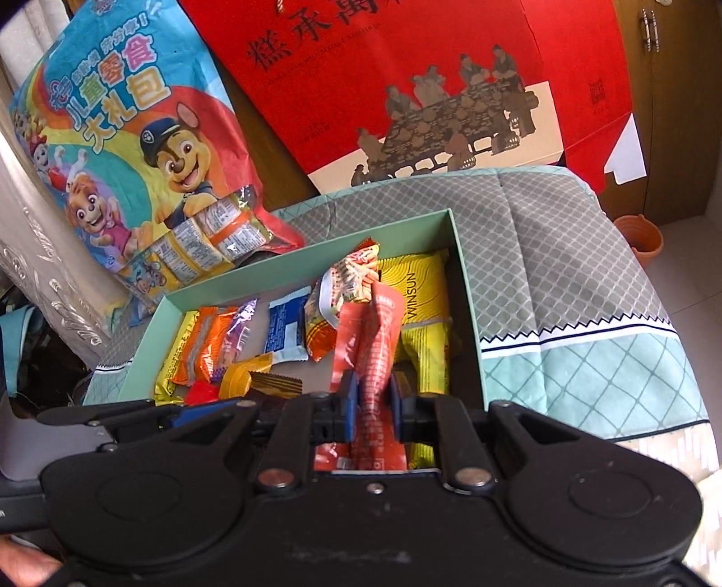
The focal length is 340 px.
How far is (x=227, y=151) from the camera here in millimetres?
379

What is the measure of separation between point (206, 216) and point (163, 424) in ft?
1.013

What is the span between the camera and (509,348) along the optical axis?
9.49 inches

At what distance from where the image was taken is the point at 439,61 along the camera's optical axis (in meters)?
0.320

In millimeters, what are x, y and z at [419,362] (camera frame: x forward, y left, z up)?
(220, -31, -43)

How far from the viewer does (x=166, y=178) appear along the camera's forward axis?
38.8 centimetres

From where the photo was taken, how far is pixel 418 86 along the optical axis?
34.6cm

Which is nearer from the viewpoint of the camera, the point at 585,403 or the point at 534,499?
the point at 534,499

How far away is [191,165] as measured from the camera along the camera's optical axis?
383mm

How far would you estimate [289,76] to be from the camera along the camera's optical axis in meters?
0.332

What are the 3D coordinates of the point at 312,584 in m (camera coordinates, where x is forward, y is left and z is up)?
(0.033, 0.008, -0.039)

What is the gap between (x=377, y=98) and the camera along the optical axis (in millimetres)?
360

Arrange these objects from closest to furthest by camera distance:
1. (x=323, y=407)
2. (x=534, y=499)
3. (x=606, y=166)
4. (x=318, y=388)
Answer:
(x=534, y=499) < (x=323, y=407) < (x=318, y=388) < (x=606, y=166)

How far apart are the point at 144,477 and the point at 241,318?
330 millimetres

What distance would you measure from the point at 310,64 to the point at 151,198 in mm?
291

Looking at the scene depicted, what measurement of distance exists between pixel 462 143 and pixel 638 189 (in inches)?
27.05

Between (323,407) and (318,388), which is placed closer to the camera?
(323,407)

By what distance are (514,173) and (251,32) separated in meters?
0.370

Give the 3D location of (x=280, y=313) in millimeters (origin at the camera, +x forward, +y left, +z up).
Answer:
(343, 97, -15)

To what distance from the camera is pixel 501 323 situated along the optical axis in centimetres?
25.8

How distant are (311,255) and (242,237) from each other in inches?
6.32

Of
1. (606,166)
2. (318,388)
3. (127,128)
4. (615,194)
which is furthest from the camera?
(615,194)

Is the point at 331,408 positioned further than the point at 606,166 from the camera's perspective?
No
